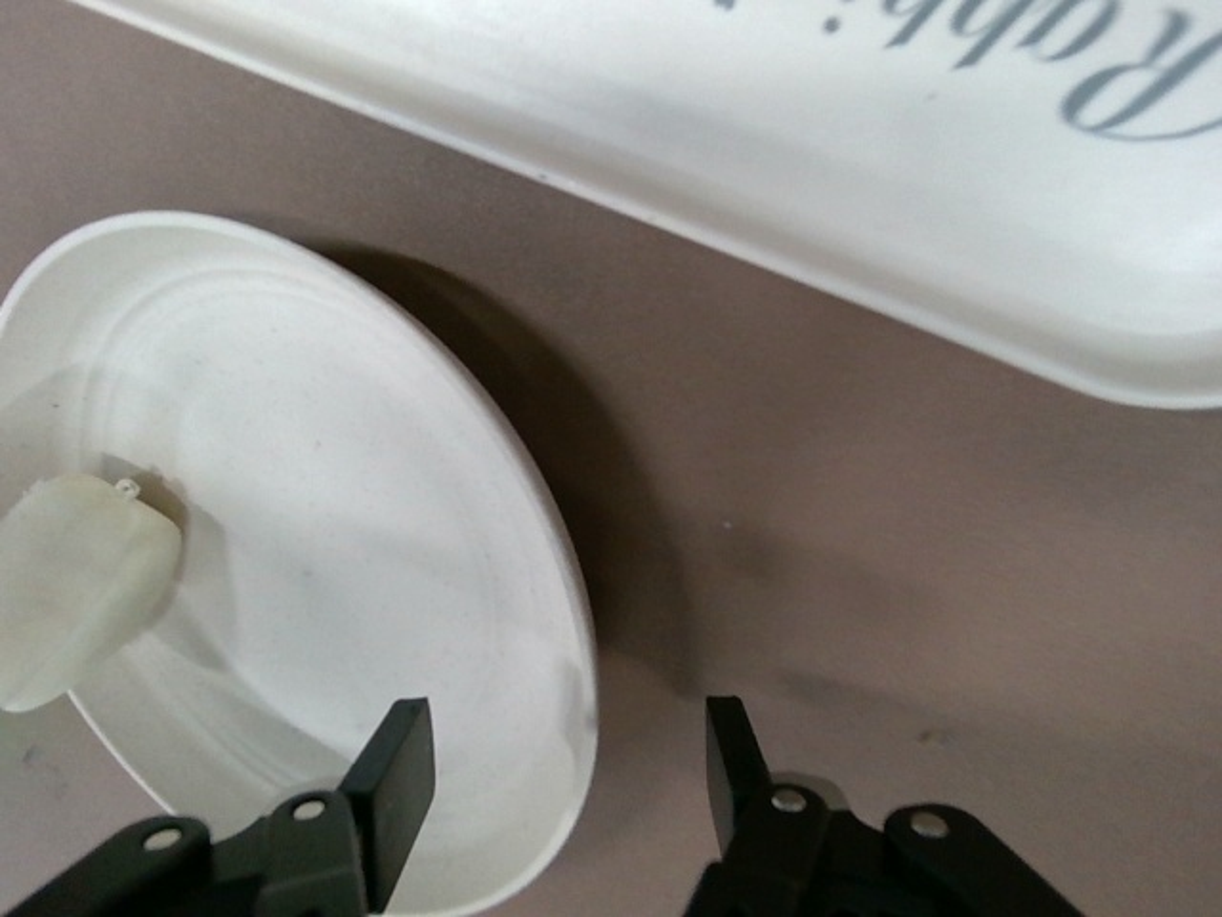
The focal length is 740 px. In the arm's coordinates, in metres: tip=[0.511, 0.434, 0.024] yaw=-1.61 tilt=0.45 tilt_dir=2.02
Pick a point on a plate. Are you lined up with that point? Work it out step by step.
Plate: pixel (379, 554)
Spot straight below the gripper: (581, 710)
Error right in the picture ≈ -0.065 m
Error up in the picture ≈ 0.022 m
Picture right, in the arm's axes = (cos(yaw), sin(yaw)) = (cos(-1.61), sin(-1.61)) = (-0.039, -0.999)
Picture up, in the arm's axes = (-sin(yaw), cos(yaw)) = (0.999, -0.039)
Move = error right · picture right + error up · picture up = -0.065 · (-0.039, -0.999) + 0.022 · (0.999, -0.039) = (0.025, 0.064) m
New position = tip + move = (0.511, 0.434) + (0.025, 0.064) = (0.536, 0.498) m
Distance to move = √(0.025² + 0.064²) = 0.069 m
Lined up (within 0.02 m)? 0.069 ≥ 0.02, so no
